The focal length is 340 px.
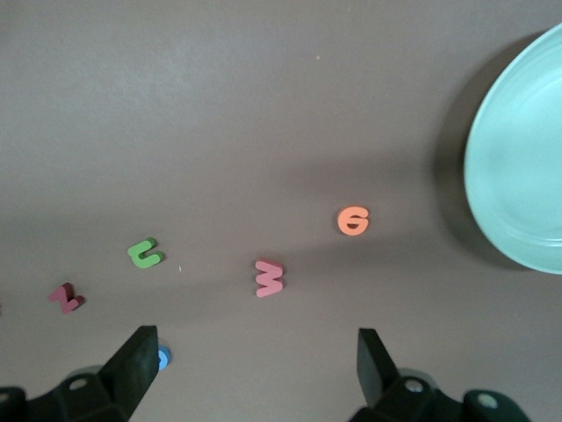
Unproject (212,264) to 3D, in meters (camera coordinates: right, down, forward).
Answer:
(-0.065, 0.047, 0.311)

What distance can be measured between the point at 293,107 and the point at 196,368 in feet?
0.89

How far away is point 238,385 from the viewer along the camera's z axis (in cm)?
34.8

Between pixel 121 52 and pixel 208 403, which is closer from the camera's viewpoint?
pixel 121 52

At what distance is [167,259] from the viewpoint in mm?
311

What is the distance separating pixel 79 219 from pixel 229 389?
223mm

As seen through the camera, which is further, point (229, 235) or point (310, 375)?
point (310, 375)

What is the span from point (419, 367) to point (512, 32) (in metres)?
0.30

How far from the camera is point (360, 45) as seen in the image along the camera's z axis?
0.850ft

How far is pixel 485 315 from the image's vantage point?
318 millimetres

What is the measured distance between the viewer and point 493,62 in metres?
0.26

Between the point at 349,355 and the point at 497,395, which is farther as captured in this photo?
the point at 349,355

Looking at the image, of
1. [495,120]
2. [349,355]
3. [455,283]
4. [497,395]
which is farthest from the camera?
[349,355]

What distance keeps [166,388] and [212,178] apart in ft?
0.75

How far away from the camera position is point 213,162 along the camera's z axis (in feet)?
0.94

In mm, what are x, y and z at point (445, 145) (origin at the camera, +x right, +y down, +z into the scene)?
(133, -55, 277)

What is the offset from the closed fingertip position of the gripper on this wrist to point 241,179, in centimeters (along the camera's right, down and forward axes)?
(-2.5, -8.7, 12.6)

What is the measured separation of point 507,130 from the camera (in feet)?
0.88

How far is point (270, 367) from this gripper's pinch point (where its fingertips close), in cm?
20.2

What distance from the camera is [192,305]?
32.4 cm

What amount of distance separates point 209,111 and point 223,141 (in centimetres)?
2.6

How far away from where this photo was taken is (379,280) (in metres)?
0.31

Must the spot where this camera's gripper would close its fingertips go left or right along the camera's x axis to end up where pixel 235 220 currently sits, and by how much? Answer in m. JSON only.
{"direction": "left", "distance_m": 0.031}

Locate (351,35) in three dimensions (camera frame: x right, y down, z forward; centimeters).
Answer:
(5.2, -13.5, 25.7)

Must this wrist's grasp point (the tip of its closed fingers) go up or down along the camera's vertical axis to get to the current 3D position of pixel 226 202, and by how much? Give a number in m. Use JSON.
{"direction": "up", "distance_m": 0.068}

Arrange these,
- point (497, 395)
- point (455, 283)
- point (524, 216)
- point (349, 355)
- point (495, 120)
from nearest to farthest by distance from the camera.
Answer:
1. point (497, 395)
2. point (495, 120)
3. point (524, 216)
4. point (455, 283)
5. point (349, 355)

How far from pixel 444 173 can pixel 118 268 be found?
0.30 meters
